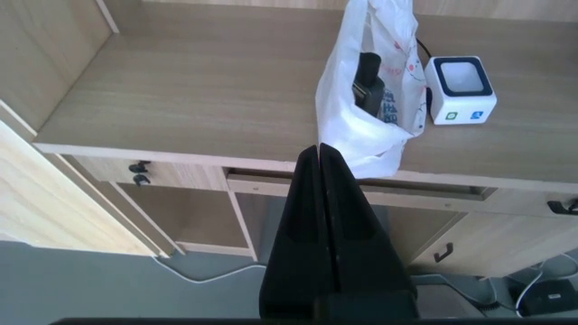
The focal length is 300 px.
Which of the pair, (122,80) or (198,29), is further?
(198,29)

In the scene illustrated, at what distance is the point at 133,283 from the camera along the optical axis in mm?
1087

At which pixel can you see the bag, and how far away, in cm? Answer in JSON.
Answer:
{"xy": [360, 134], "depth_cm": 39.3}

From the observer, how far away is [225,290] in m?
1.07

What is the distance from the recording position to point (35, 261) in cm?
113.7

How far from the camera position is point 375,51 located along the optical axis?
2.032ft

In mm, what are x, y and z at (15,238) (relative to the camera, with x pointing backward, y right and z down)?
(-979, -911, 240)

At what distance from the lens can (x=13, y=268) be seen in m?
1.12

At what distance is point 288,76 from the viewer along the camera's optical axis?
1.991ft

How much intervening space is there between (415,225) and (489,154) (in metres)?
0.45

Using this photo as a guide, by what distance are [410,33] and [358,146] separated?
1.021 ft

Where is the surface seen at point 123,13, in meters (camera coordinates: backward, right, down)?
(-0.703, -0.397, -0.367)

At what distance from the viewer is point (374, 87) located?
0.45 meters

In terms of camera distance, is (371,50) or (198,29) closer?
(371,50)

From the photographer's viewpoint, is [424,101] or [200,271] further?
[200,271]

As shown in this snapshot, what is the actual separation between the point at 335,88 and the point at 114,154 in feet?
1.30

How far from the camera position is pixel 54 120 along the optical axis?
53.7 centimetres

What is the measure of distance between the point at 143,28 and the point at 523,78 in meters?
0.86
